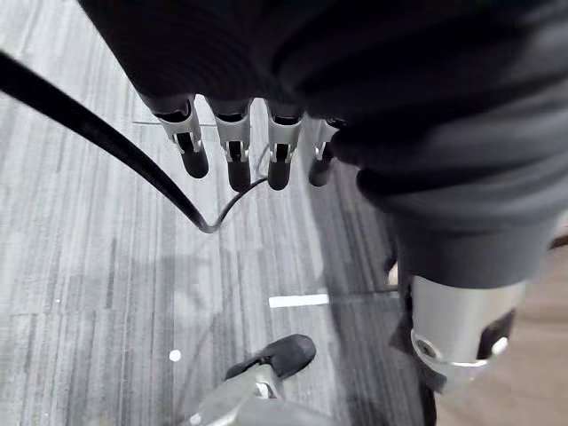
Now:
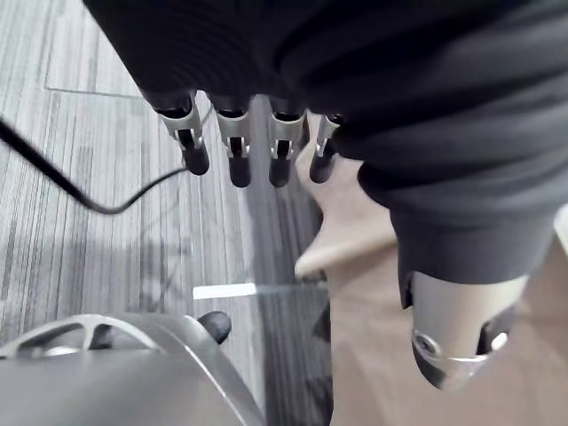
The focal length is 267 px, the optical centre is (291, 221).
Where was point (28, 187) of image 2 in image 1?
[124, 208]
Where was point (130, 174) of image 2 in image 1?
[207, 192]
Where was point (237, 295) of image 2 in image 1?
[311, 304]
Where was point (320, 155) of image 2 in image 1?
on the gripper
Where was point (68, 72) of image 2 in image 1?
hidden
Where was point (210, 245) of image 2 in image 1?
[282, 256]
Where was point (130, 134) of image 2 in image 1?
hidden
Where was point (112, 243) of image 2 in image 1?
[196, 256]
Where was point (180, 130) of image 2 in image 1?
on the gripper
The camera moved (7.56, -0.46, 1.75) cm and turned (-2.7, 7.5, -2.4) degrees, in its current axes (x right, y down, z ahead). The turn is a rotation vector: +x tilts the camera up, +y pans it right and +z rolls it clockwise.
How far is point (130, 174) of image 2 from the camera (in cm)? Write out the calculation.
In image 1: (207, 192)
Lens distortion: small
With the camera's turn undone = (207, 192) rotated by (2.7, -7.5, 2.4) degrees = (168, 173)
Shift in x = 168 - 130 = 38 px
Pixels from centre = 168 - 291 = -123 px
Depth = (focal length × move right - pixels from centre × move ahead) / shift = (267 × 7.56 - (-123) × 1.75) / 38 = (2018.52 - (-215.25)) / 38 = 2233.77 / 38 = 58.8 cm
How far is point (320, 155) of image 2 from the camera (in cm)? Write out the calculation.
In image 1: it moves with the camera, so can't triangulate
Estimated depth ≈ 15.4 cm
